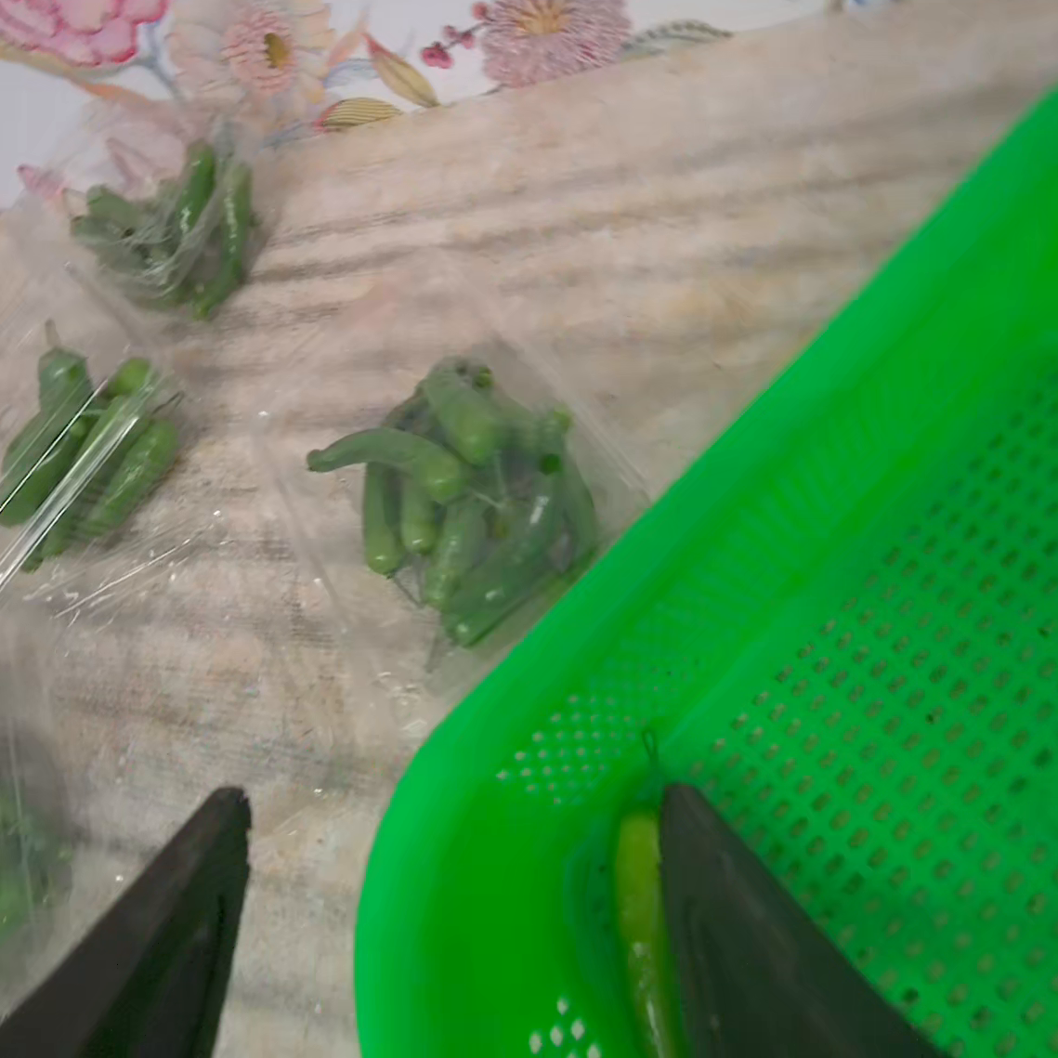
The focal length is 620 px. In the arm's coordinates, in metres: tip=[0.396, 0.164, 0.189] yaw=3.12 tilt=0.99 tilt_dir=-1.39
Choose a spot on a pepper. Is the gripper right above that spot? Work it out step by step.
Pepper: at (636, 907)
Where the gripper would land: (581, 836)
Offset right in the image ≈ 0.016 m
Offset up in the image ≈ -0.021 m
Image right, in the arm's axes = (cos(yaw), sin(yaw)) = (cos(3.12), sin(3.12)) = (-1.000, 0.022)
Image up, in the arm's axes = (-sin(yaw), cos(yaw)) = (-0.022, -1.000)
Move = offset right * image right + offset up * image up = 0.016 * (-1.000, 0.022) + (-0.021) * (-0.022, -1.000) = (-0.016, 0.021) m
Target = tip + move = (0.396, 0.164) + (-0.016, 0.021) = (0.380, 0.185) m
Length of the move = sqrt((-0.016)^2 + 0.021^2) = 0.026 m
Lined up (within 0.02 m)? 0.026 >= 0.02, so no
